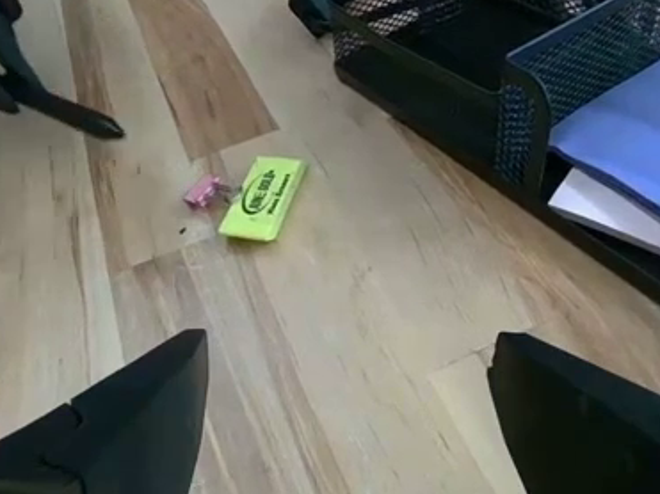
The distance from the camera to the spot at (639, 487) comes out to 2.7 inches.
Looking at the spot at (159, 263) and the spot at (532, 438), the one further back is the spot at (159, 263).
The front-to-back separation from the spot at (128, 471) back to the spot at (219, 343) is 5.0 inches.
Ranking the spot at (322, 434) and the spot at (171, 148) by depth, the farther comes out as the spot at (171, 148).
